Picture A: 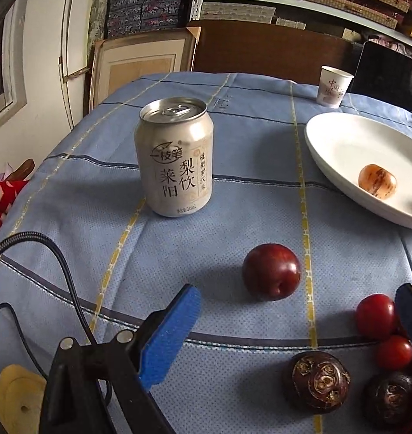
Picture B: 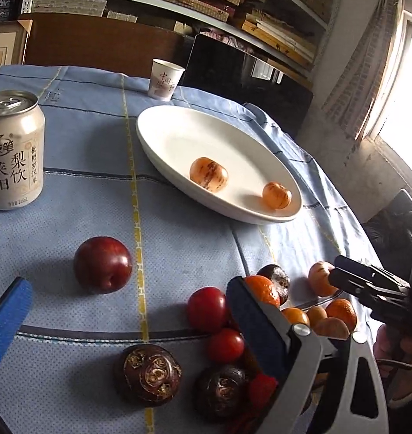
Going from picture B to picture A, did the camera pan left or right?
left

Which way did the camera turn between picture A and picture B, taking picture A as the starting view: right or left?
right

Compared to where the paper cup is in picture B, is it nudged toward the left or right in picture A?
right

